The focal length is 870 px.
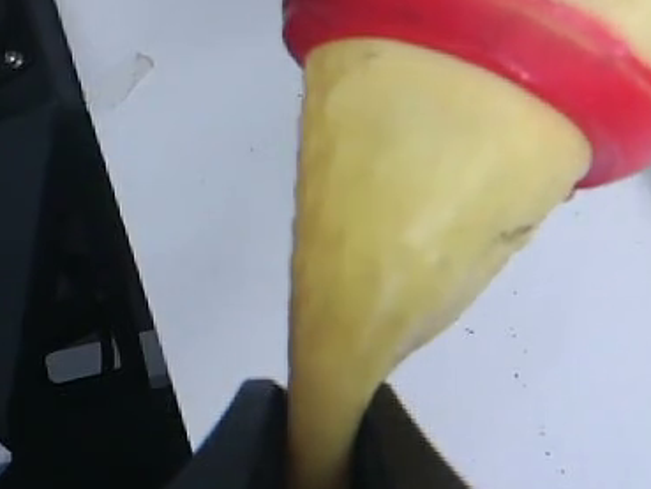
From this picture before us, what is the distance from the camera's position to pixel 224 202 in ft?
1.30

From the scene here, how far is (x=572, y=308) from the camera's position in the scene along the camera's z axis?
329mm

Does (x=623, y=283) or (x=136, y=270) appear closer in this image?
(x=623, y=283)

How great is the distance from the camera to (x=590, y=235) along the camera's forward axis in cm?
33.0

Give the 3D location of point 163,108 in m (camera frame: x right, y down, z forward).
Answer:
(-0.079, -0.066, 0.419)

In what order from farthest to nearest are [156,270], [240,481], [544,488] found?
[156,270], [544,488], [240,481]

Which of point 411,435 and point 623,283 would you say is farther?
point 623,283

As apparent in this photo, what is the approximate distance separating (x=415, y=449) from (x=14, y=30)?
400 millimetres

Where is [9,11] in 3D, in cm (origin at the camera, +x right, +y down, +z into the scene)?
(-16.0, -11.8, 43.9)

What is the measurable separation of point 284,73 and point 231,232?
7.6 cm

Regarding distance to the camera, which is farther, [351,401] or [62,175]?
[62,175]

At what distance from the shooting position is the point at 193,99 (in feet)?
1.35

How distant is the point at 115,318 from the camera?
1.765 feet

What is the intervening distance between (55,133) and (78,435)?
179 mm

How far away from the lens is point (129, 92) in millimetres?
429

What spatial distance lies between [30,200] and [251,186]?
125 mm

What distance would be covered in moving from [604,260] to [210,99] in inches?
7.58

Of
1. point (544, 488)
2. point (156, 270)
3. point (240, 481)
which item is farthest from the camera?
point (156, 270)

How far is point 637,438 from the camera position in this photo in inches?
12.30

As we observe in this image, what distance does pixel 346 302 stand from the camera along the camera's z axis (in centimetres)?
10.2

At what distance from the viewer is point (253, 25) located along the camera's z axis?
0.41m

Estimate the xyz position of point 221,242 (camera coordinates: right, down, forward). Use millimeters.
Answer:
(-47, -1, 394)

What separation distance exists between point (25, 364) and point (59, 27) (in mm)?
175
